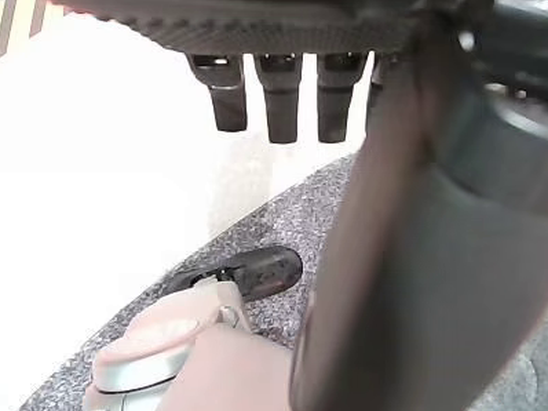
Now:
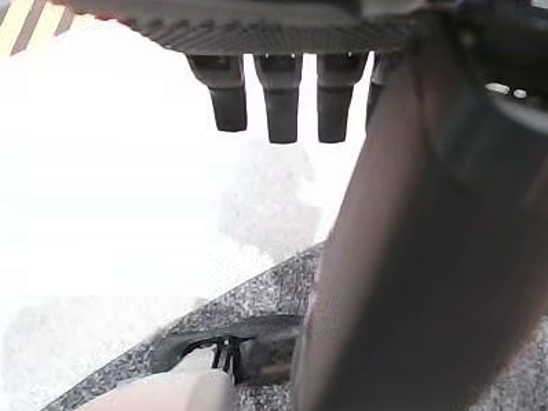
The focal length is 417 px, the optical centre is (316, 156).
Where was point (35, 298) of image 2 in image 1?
[58, 259]
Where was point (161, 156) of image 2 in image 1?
[142, 131]
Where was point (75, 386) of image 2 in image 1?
[104, 321]
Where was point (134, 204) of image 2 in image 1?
[126, 174]
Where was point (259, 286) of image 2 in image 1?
[240, 226]
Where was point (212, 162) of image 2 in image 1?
[186, 130]
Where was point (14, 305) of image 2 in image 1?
[42, 267]
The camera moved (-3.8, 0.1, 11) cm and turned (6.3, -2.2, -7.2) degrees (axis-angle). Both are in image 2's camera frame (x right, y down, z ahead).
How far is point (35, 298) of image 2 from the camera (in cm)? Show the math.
Match in image 1: (58, 259)
Lens distortion: small
With the camera's turn undone = (58, 259) rotated by (-6.3, 2.2, 7.2) degrees = (59, 273)
Disparity in y = 273 - 298 = -25 px
Pixels from centre = 273 - 156 = 117 px
Depth = (focal length * move down - pixels from centre * move ahead) / disparity = (417 * 0.1 - 117 * 11) / (-25) = (41.7 - 1287) / (-25) = -1245.3 / (-25) = 49.8 cm
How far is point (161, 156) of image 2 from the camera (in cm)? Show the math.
Match in image 1: (142, 131)
Lens distortion: small
With the camera's turn undone = (142, 131) rotated by (-6.3, 2.2, 7.2) degrees = (163, 157)
Disparity in x = 163 - 161 = 2 px, too small to triangulate
Depth by eye: about 56.7 cm
